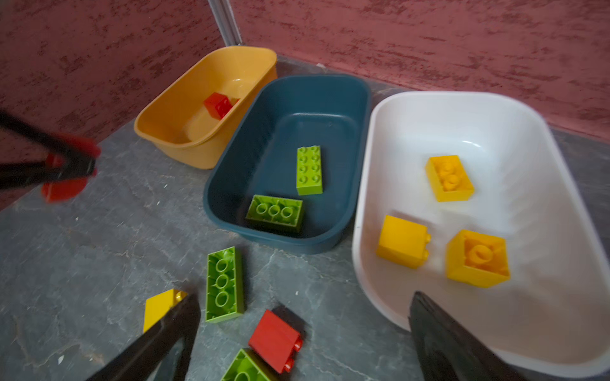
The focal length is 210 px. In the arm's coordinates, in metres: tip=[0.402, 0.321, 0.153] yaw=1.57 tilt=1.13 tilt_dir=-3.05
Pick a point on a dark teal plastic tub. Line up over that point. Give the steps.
Dark teal plastic tub: pixel (306, 110)
Going straight down, the gripper lands at: (326, 335)
Error right in the picture ≈ -0.008 m
Error up in the picture ≈ 0.297 m
Picture right, in the arm's axes = (cos(yaw), sin(yaw)) = (cos(1.57), sin(1.57)) = (0.001, 1.000)
Picture up, in the arm's axes = (-sin(yaw), cos(yaw)) = (-1.000, 0.001)
Move = error right * picture right + error up * picture up = -0.008 * (0.001, 1.000) + 0.297 * (-1.000, 0.001) = (-0.297, -0.008) m
Target = tip + move = (0.402, 0.321) + (-0.297, -0.008) = (0.105, 0.313) m
Distance to move = sqrt((-0.297)^2 + (-0.008)^2) = 0.297 m
Lined up to begin with (within 0.02 m)? 0.297 >= 0.02, so no
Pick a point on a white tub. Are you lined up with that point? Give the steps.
White tub: pixel (541, 318)
Going straight down, the gripper lands at: (326, 335)
Error right in the picture ≈ 0.173 m
Error up in the picture ≈ 0.006 m
Picture right, in the arm's axes = (cos(yaw), sin(yaw)) = (cos(1.57), sin(1.57)) = (0.001, 1.000)
Picture up, in the arm's axes = (-sin(yaw), cos(yaw)) = (-1.000, 0.001)
Move = error right * picture right + error up * picture up = 0.173 * (0.001, 1.000) + 0.006 * (-1.000, 0.001) = (-0.006, 0.173) m
Target = tip + move = (0.402, 0.321) + (-0.006, 0.173) = (0.396, 0.494) m
Distance to move = sqrt((-0.006)^2 + 0.173^2) = 0.173 m
Lined up (within 0.02 m)? 0.173 >= 0.02, so no
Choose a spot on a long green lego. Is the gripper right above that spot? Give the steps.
Long green lego: pixel (308, 154)
Going straight down, the gripper lands at: (326, 335)
Error right in the picture ≈ -0.006 m
Error up in the picture ≈ 0.196 m
Picture right, in the arm's axes = (cos(yaw), sin(yaw)) = (cos(1.57), sin(1.57)) = (0.001, 1.000)
Picture up, in the arm's axes = (-sin(yaw), cos(yaw)) = (-1.000, 0.001)
Move = error right * picture right + error up * picture up = -0.006 * (0.001, 1.000) + 0.196 * (-1.000, 0.001) = (-0.196, -0.006) m
Target = tip + move = (0.402, 0.321) + (-0.196, -0.006) = (0.206, 0.315) m
Distance to move = sqrt((-0.196)^2 + (-0.006)^2) = 0.196 m
Lined up (within 0.02 m)? 0.196 >= 0.02, so no
